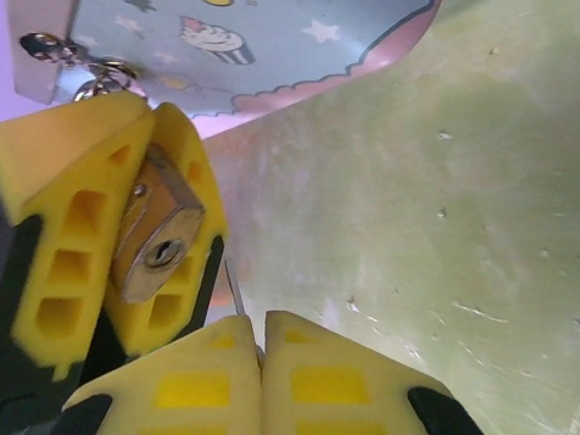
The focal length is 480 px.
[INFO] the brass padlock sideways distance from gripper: 2.2 cm to the left
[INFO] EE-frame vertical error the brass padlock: 1.4 cm up
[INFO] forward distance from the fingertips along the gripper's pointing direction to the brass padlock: 1.8 cm
